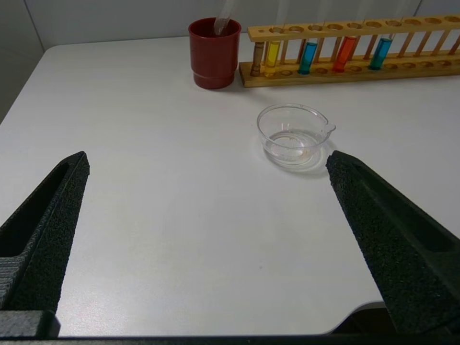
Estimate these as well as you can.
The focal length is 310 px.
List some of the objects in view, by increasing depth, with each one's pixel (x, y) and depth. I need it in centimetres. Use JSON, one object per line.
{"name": "clear glass bowl", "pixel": [291, 134], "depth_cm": 41.5}
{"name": "test tube", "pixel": [384, 45], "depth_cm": 46.9}
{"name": "test tube", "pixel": [346, 51], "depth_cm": 47.1}
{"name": "dark red cup", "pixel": [214, 59], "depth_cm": 47.6}
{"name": "test tube", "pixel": [310, 49], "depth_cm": 47.7}
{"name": "test tube", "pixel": [272, 52], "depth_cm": 48.7}

